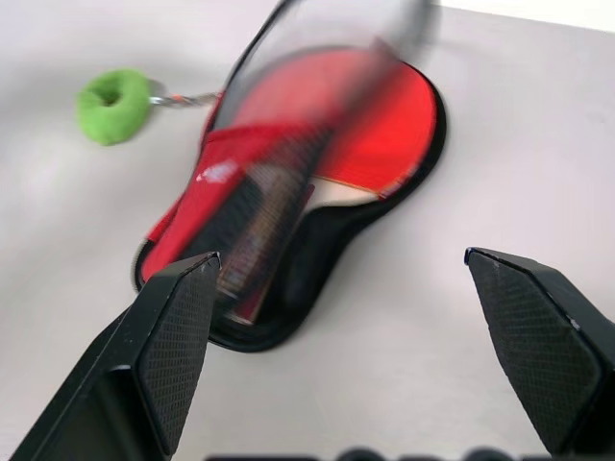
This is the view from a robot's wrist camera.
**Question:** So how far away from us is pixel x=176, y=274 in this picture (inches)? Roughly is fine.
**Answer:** about 3 in

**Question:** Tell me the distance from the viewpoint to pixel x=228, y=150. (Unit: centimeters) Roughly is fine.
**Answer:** about 24 cm

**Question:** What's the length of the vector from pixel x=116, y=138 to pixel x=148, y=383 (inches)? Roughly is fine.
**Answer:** about 12 in

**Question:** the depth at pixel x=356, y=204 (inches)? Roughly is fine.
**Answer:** about 10 in

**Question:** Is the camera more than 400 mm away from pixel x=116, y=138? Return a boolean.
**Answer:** false

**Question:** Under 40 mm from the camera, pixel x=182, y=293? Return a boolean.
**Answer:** false

